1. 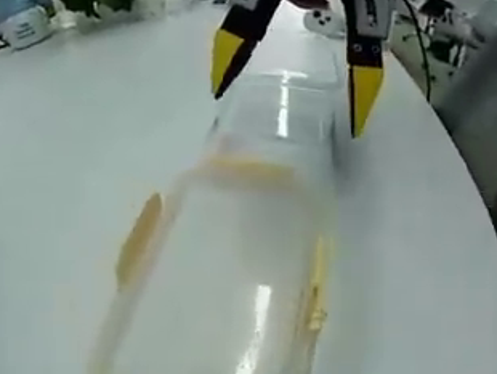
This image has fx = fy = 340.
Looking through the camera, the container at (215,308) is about 176 mm away.
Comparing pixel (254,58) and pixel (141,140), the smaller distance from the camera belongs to pixel (141,140).
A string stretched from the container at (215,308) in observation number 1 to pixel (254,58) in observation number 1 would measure 388 mm.
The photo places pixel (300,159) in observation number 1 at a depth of 283 mm.
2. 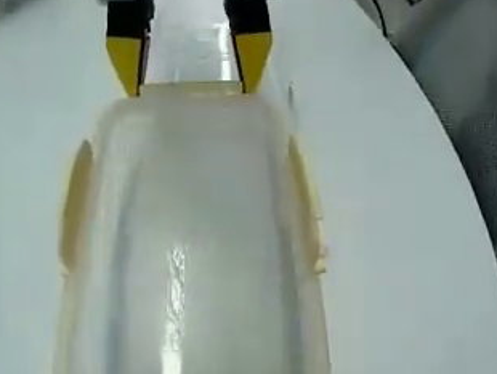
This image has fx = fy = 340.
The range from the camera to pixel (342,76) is 321 mm.
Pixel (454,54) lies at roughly 313 mm from the camera.
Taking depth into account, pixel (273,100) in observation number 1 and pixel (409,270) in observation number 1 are 232 mm apart.
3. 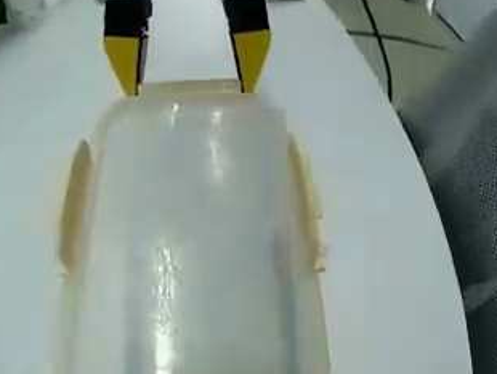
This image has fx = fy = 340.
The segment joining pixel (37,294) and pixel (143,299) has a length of 118 mm.
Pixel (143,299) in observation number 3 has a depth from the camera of 168 mm.
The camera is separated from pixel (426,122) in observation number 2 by 291 mm.
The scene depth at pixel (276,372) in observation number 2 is 149 mm.
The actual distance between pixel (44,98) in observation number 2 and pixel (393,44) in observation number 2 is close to 412 mm.
